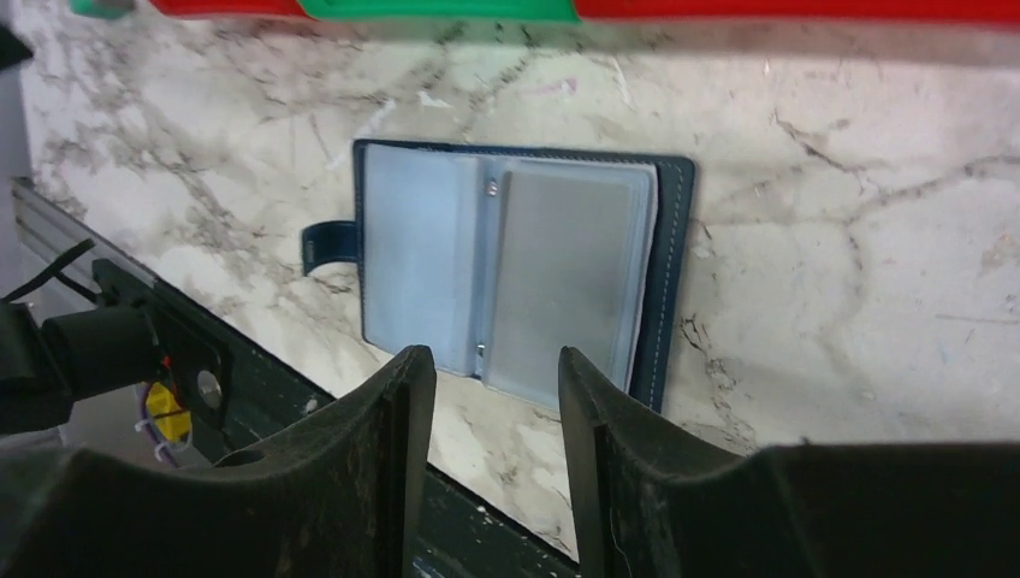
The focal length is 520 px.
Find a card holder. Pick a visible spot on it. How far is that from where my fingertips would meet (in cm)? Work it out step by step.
Where the fingertips would meet: pixel (494, 358), depth ≈ 14.9 cm
Card holder: pixel (515, 241), depth ≈ 20.5 cm
Forward = object depth - fingertip depth = 20.5 - 14.9 = 5.6 cm
Right of the fingertips ≈ 0.6 cm
Down from the fingertips ≈ -3.8 cm
Total distance = √(forward² + right² + down²) = √(5.6² + 0.6² + (-3.8)²) = 6.8 cm
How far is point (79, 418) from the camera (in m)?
0.51
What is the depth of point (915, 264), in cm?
14.5
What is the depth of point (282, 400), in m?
0.34
